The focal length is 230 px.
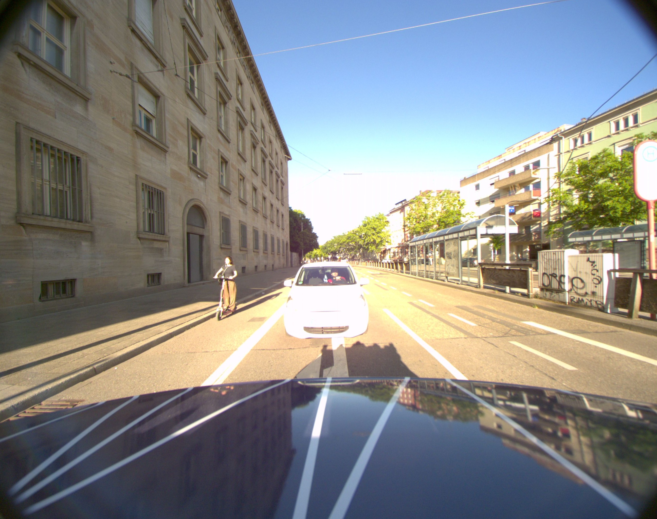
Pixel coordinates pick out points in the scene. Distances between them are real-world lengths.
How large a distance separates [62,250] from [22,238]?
0.86 m

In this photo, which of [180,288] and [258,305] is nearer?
[258,305]

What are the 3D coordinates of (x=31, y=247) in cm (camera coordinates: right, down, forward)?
(-744, -35, 574)

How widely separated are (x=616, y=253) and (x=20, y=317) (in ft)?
87.6

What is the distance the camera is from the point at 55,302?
21.0 ft

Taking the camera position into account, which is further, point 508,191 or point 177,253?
point 508,191

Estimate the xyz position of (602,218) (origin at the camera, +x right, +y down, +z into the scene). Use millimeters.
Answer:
(24517, -3956, 20719)

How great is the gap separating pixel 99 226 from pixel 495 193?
1784 inches

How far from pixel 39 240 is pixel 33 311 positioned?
5.90 ft

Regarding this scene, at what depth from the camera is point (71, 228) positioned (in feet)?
21.5

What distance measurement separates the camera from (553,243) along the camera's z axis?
2886 cm

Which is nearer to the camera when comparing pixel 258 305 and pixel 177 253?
pixel 258 305

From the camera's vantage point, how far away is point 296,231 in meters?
51.9

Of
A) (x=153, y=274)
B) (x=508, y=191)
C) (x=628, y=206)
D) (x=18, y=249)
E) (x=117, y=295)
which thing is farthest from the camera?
(x=508, y=191)

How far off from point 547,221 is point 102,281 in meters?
41.9

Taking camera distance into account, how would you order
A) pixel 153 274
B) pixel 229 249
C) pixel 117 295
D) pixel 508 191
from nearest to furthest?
pixel 117 295
pixel 153 274
pixel 229 249
pixel 508 191

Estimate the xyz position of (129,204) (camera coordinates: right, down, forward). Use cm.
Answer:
(-746, -212, 858)

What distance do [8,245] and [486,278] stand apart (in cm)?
1422

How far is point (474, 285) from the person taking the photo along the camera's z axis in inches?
452

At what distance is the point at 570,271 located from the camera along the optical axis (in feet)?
19.5

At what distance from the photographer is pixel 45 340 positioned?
4640mm

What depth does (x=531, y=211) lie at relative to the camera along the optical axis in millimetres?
29907

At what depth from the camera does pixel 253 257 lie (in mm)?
22123
